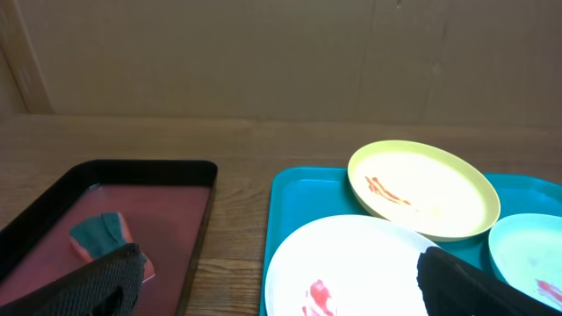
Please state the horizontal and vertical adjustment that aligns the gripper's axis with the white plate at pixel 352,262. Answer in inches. Right: 2.8 inches and down: 5.9 inches.
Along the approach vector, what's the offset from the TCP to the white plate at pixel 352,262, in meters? 0.143 meters.
